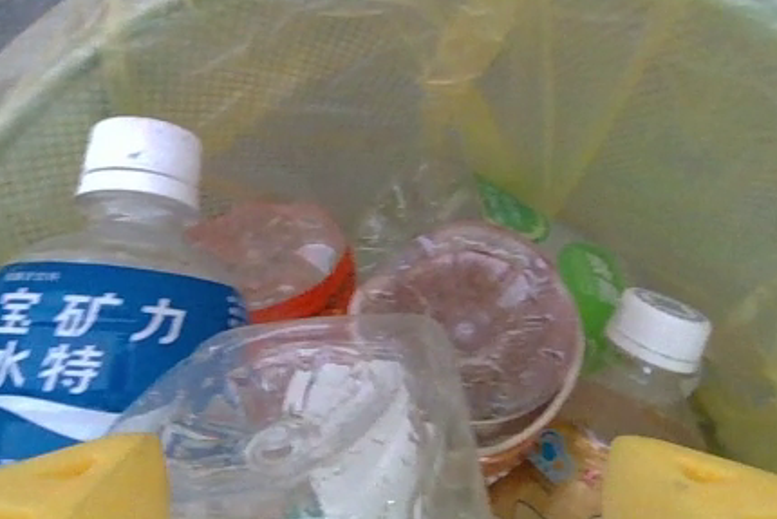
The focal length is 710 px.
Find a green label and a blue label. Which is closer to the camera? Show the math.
Green label: pixel (503, 208), depth ≈ 25.8 cm
Blue label: pixel (73, 339), depth ≈ 14.8 cm
Depths: 14.8 < 25.8
Closer to the camera: blue label
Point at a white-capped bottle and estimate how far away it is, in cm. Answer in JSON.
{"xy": [109, 302], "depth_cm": 15.2}
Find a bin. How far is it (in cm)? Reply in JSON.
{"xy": [727, 116], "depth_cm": 16.0}
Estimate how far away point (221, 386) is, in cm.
11.9
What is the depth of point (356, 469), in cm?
10.7
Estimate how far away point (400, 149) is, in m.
0.245
